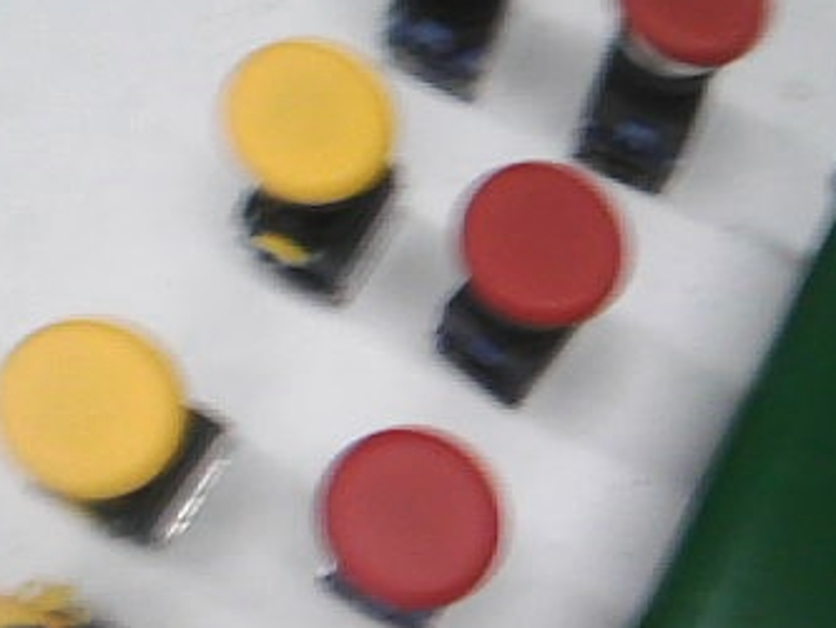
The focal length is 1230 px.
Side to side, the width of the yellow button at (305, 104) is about 0.036 meters.
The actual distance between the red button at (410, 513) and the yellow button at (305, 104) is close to 0.093 meters.
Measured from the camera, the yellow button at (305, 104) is 0.269 meters away.
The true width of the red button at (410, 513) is 0.036 meters.
